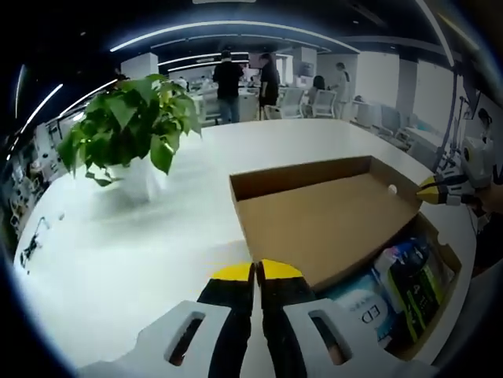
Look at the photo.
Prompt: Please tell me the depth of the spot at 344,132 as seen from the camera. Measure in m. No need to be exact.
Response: Seen from the camera, the spot at 344,132 lies at a depth of 0.81 m.

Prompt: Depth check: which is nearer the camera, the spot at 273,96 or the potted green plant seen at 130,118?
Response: Weighing the spot at 273,96 against the potted green plant seen at 130,118 for camera distance, the nearer is the potted green plant seen at 130,118.

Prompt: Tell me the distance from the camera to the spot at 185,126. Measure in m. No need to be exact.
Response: From the viewpoint of this photo, the spot at 185,126 is 0.37 m away.

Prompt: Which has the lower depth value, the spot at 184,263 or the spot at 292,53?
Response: Of the spot at 292,53 and the spot at 184,263, the one nearer the lens is the spot at 184,263.

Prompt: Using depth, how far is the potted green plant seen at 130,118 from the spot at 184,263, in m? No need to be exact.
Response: Taking depth into account, the potted green plant seen at 130,118 and the spot at 184,263 are 0.25 m apart.

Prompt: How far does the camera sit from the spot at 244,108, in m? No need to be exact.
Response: From the viewpoint of this photo, the spot at 244,108 is 2.69 m away.

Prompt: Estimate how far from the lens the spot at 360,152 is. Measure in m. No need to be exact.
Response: The estimated depth of the spot at 360,152 from the camera is 0.59 m.

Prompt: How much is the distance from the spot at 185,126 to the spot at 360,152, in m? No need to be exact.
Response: The actual distance between the spot at 185,126 and the spot at 360,152 is close to 0.65 m.

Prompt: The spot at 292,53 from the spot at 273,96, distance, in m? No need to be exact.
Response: The actual distance between the spot at 292,53 and the spot at 273,96 is close to 4.44 m.

